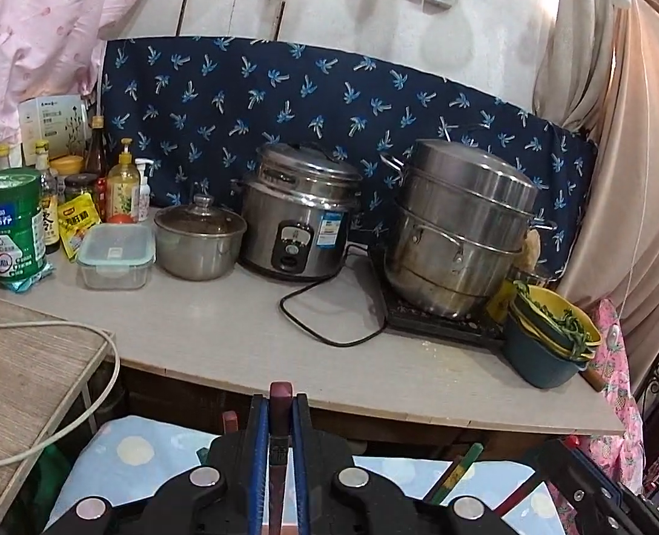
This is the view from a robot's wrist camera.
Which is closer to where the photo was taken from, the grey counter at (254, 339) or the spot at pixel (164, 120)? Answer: the grey counter at (254, 339)
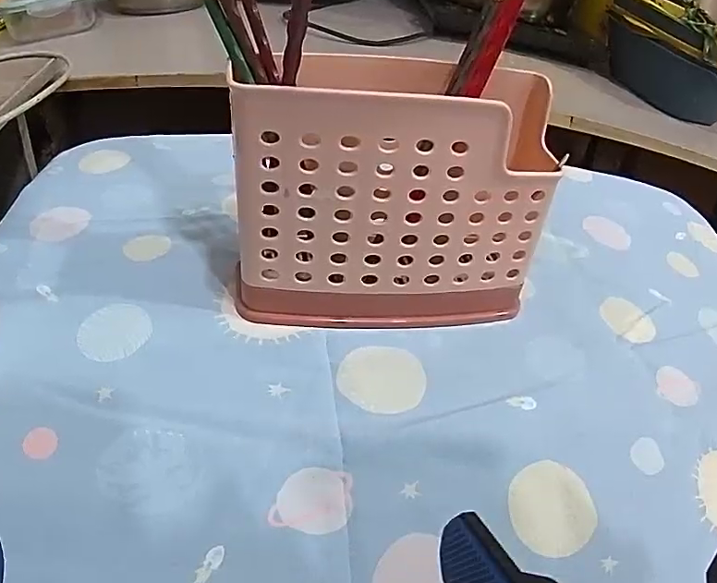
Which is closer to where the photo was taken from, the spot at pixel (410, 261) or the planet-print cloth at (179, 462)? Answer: the planet-print cloth at (179, 462)
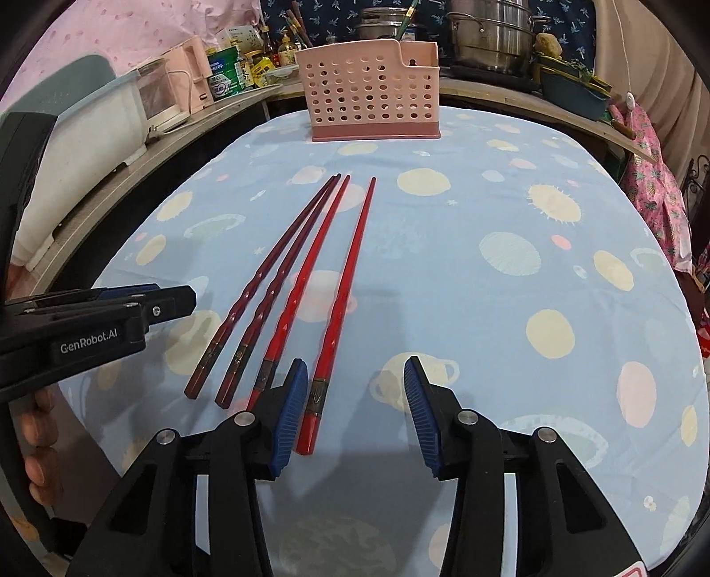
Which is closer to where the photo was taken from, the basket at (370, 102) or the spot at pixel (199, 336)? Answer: the spot at pixel (199, 336)
